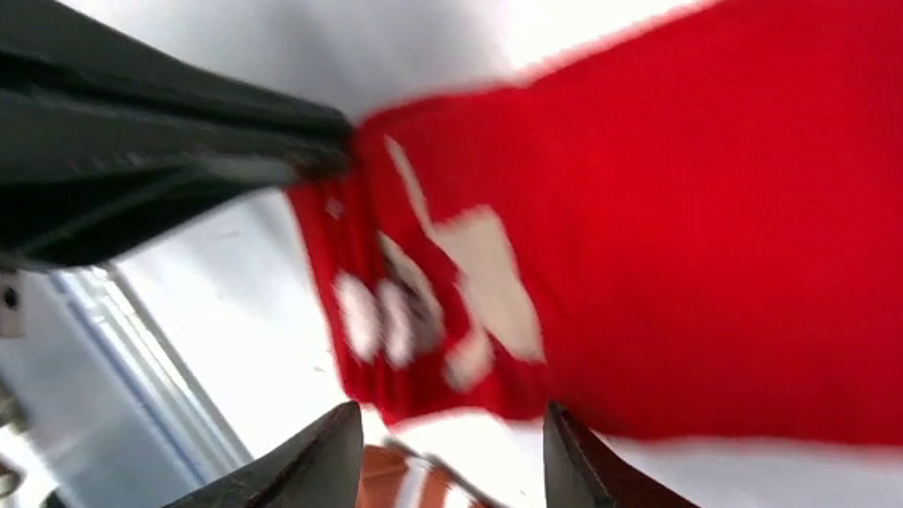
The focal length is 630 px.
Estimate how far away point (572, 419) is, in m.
0.133
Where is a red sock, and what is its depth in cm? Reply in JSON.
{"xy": [699, 231], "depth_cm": 11.9}
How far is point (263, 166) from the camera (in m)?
0.152
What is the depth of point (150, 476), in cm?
45.6
